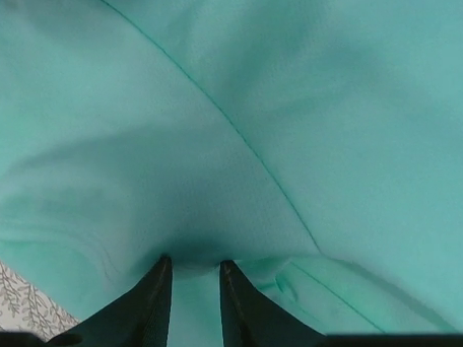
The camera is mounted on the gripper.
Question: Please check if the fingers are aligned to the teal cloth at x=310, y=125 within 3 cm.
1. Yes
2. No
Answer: 2

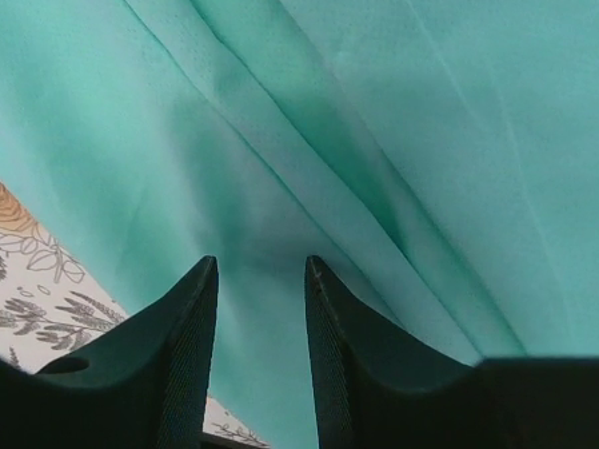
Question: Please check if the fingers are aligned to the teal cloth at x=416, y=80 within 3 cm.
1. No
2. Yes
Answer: 1

